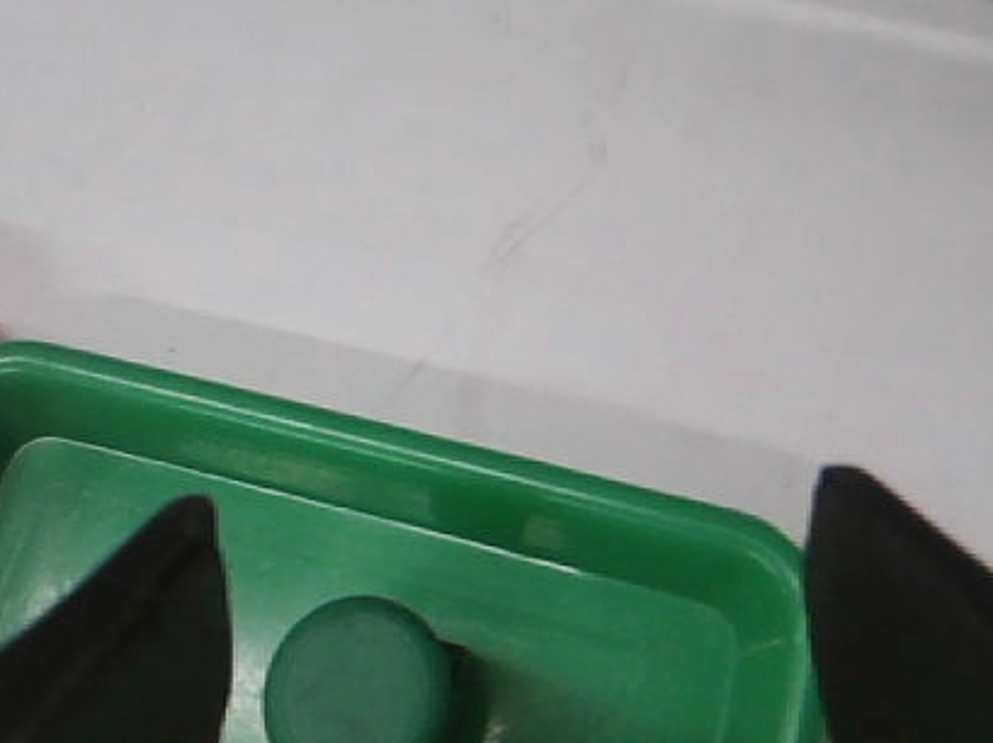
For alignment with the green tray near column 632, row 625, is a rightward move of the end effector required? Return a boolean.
true
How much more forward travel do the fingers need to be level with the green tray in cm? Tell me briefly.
16.5 centimeters ahead.
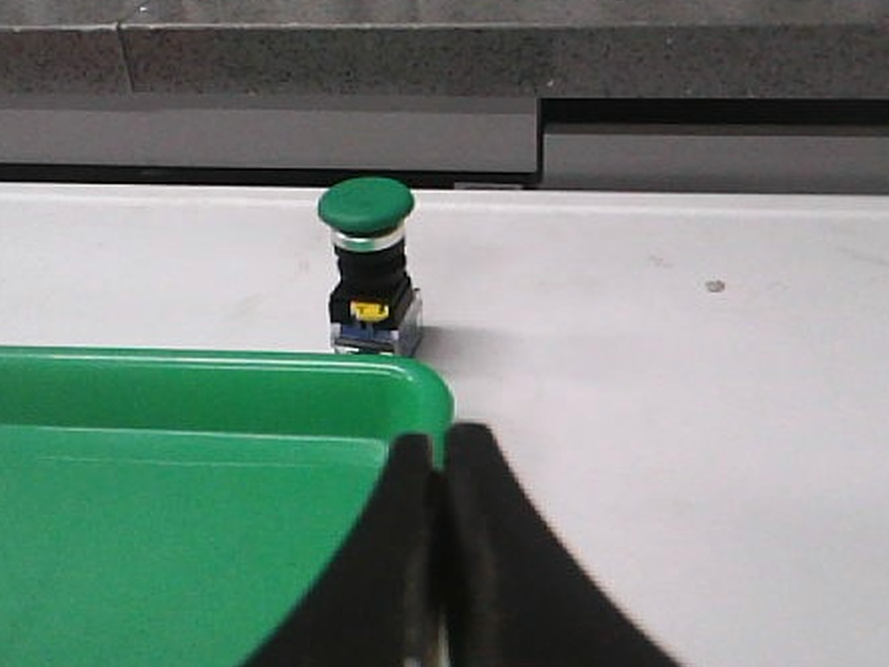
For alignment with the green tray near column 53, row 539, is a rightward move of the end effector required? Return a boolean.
false
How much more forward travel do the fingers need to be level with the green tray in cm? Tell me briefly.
18.4 centimeters ahead.
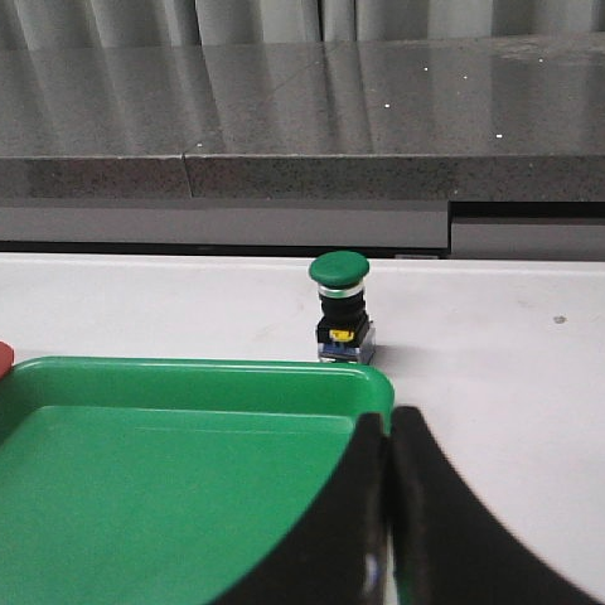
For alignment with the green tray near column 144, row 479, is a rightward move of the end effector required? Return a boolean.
false
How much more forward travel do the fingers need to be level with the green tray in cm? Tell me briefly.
18.4 centimeters ahead.
